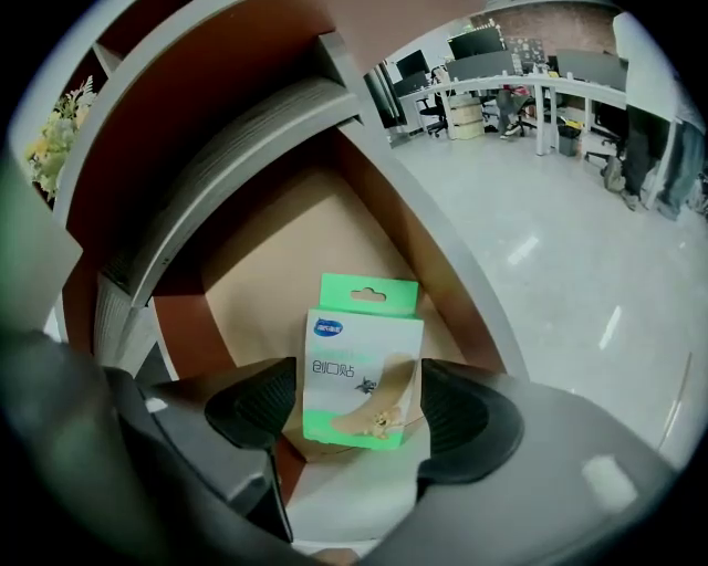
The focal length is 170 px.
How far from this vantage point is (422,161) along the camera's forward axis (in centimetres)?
150.0

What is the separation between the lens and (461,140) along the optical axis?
1581 mm

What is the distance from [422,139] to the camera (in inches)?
84.73

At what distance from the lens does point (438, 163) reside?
1.341m

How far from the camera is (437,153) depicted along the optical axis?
1522 mm

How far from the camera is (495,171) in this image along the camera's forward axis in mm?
923

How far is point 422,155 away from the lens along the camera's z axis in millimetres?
1642
